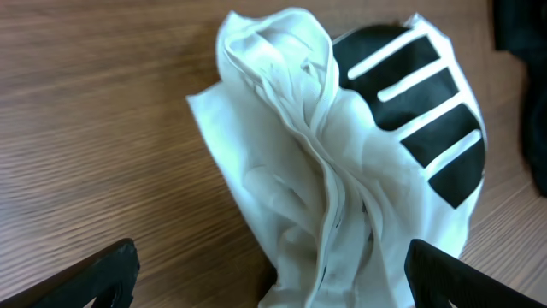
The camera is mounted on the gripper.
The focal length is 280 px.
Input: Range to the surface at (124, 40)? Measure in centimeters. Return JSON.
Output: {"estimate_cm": 14.7}
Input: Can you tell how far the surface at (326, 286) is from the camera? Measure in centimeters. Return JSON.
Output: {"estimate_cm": 16.5}
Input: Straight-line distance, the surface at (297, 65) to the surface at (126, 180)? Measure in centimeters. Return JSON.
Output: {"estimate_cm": 11.3}
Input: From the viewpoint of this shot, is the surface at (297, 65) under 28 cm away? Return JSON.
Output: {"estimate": true}
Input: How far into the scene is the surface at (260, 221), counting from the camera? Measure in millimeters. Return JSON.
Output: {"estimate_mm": 170}
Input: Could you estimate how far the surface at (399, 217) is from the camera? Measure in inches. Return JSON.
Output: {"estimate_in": 6.1}
